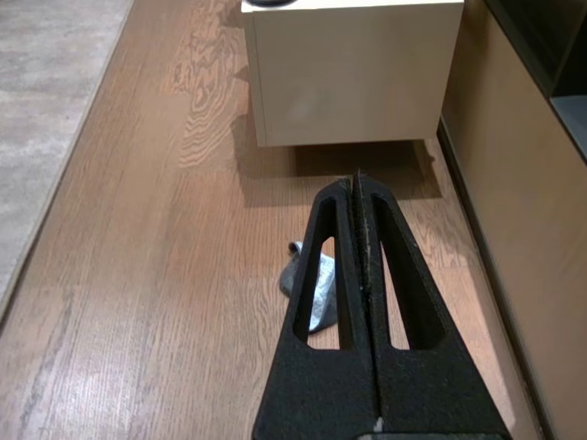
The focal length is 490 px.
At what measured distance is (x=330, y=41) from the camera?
86.0 cm

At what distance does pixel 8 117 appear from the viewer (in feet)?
4.268

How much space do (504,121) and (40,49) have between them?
138.8 centimetres

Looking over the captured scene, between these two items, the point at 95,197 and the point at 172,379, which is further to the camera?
the point at 95,197

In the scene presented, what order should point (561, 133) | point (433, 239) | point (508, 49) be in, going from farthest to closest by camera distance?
1. point (433, 239)
2. point (508, 49)
3. point (561, 133)

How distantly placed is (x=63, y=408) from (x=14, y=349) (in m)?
0.158

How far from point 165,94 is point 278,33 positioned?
60.8 centimetres

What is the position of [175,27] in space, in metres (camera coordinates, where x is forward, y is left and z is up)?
(1.604, 0.390, 0.630)

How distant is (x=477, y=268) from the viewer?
3.106ft

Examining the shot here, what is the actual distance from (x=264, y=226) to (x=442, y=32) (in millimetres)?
505

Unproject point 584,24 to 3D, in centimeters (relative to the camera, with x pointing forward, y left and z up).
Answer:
(60.1, -36.8, 24.9)

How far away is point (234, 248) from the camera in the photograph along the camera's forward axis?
3.263ft

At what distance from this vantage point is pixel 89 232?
1.034 m

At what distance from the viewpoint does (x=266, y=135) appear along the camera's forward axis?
101.1cm

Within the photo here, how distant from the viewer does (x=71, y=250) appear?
3.299 feet

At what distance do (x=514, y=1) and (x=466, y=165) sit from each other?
1.067 ft

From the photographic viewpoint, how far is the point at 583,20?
59.8 centimetres

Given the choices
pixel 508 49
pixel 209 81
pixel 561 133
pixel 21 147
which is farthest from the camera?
pixel 209 81

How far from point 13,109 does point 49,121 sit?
0.130 metres

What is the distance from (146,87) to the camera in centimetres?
137.9

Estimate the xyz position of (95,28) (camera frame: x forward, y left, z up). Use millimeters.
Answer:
(1604, 646, 625)

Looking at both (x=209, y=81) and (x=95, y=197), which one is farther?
(x=209, y=81)

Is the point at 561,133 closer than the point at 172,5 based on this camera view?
Yes
